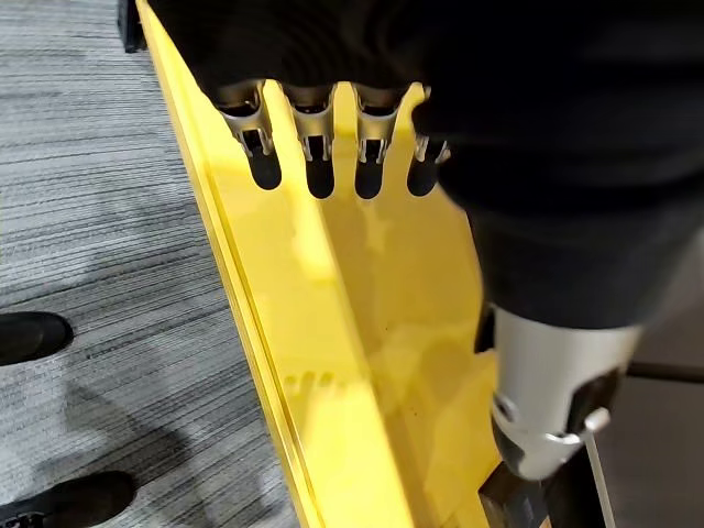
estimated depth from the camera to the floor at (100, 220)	19 inches
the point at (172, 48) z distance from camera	15 inches
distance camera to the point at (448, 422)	21 inches
